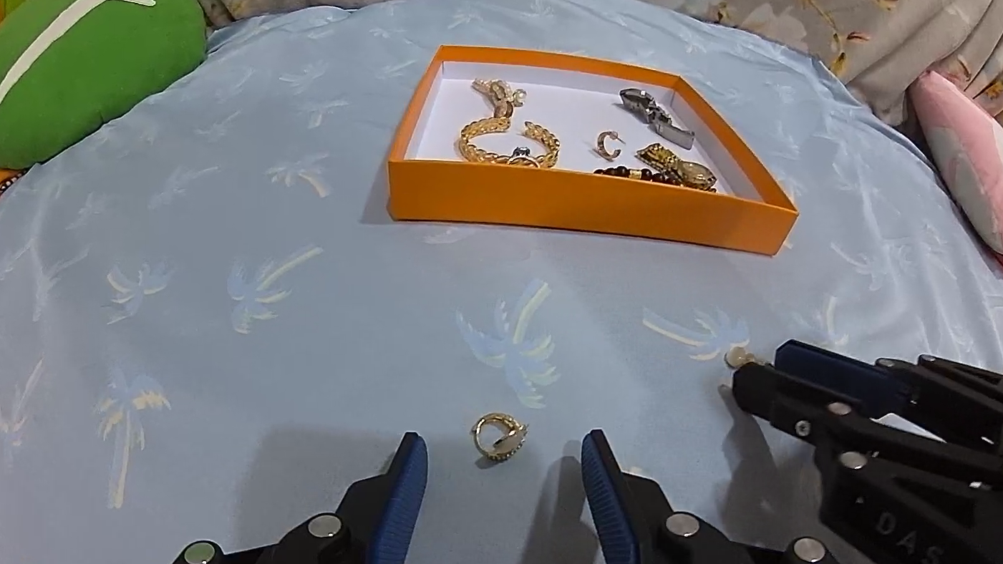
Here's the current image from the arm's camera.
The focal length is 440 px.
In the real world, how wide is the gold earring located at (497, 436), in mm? 16 mm
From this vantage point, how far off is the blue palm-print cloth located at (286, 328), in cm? 15.4 cm
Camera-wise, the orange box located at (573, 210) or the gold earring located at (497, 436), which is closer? the gold earring
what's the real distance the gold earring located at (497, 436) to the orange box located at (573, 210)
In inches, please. 4.3 in
